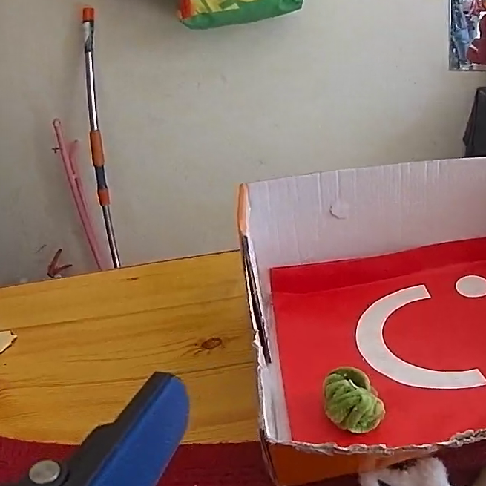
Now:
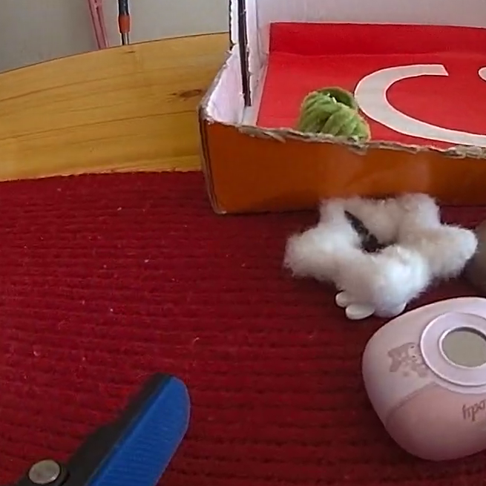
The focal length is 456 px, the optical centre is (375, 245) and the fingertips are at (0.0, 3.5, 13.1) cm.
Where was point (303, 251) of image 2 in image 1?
out of view
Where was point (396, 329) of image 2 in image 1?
out of view
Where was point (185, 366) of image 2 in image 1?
out of view
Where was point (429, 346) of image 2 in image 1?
out of view
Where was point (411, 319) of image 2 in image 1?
out of view
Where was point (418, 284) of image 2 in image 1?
out of view
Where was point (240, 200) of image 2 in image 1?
[298, 481]
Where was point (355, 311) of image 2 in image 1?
out of view
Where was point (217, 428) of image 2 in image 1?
out of view
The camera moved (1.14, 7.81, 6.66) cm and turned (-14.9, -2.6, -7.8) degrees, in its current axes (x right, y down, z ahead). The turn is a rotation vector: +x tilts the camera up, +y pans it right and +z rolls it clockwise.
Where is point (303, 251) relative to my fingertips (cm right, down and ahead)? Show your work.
Match in image 1: out of view, so can't triangulate
Depth by eye ≈ 15.1 cm
Right of the camera = (x - centre x) * depth / focal length = (303 - 375) * 15.1 / 456 = -2.4 cm
Down from the camera = (y - centre y) * depth / focal length = (251 - 245) * 15.1 / 456 = 0.2 cm
Offset = (right, down, depth) - fingertips = (-2.4, 0.2, 15.1) - (0.0, 3.5, 13.1) = (-2.4, -3.3, 2.0) cm
Would closing now pinch that exact spot? no
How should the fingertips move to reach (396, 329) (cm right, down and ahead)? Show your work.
Match in image 1: out of view, so can't triangulate
Depth by eye ≈ 12.3 cm
Right of the camera = (x - centre x) * depth / focal length = (396 - 375) * 12.3 / 456 = 0.6 cm
Down from the camera = (y - centre y) * depth / focal length = (329 - 245) * 12.3 / 456 = 2.3 cm
Offset = (right, down, depth) - fingertips = (0.6, 2.3, 12.3) - (0.0, 3.5, 13.1) = (0.6, -1.2, -0.8) cm
Would closing now pinch that exact spot? maybe
